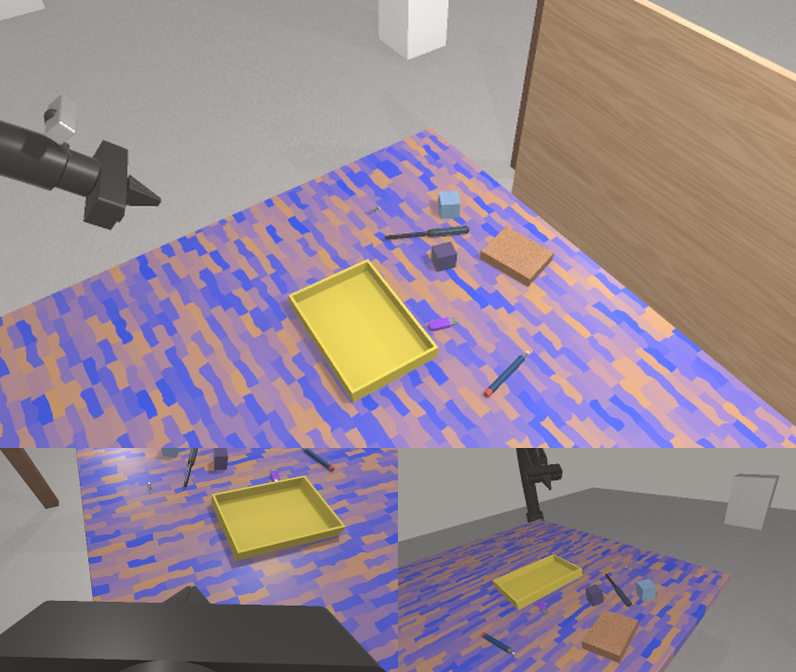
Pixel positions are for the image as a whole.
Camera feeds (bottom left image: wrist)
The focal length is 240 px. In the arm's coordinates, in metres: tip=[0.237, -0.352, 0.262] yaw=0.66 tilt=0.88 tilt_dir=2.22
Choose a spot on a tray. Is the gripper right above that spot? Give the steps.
Tray: at (274, 516)
Where the gripper would land if it went straight down: (196, 653)
Error right in the picture ≈ 0.149 m
Error up in the picture ≈ 0.263 m
Picture right, in the arm's axes = (cos(yaw), sin(yaw)) = (cos(0.66), sin(0.66)) = (0.790, 0.613)
Picture up, in the arm's axes = (-sin(yaw), cos(yaw)) = (-0.613, 0.790)
Move = error right * picture right + error up * picture up = 0.149 * (0.790, 0.613) + 0.263 * (-0.613, 0.790) = (-0.044, 0.299) m
Target = tip + move = (0.237, -0.352) + (-0.044, 0.299) = (0.193, -0.053) m
Length of the move = sqrt((-0.044)^2 + 0.299^2) = 0.302 m
Lined up (within 0.02 m)? 0.302 >= 0.02, so no
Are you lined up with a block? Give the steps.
Block: at (220, 458)
Where the gripper would land if it went straight down: (196, 653)
Error right in the picture ≈ 0.041 m
Error up in the picture ≈ 0.411 m
Picture right, in the arm's axes = (cos(yaw), sin(yaw)) = (cos(0.66), sin(0.66)) = (0.790, 0.613)
Picture up, in the arm's axes = (-sin(yaw), cos(yaw)) = (-0.613, 0.790)
Move = error right * picture right + error up * picture up = 0.041 * (0.790, 0.613) + 0.411 * (-0.613, 0.790) = (-0.220, 0.350) m
Target = tip + move = (0.237, -0.352) + (-0.220, 0.350) = (0.017, -0.002) m
Length of the move = sqrt((-0.220)^2 + 0.350^2) = 0.413 m
Lined up (within 0.02 m)? 0.413 >= 0.02, so no
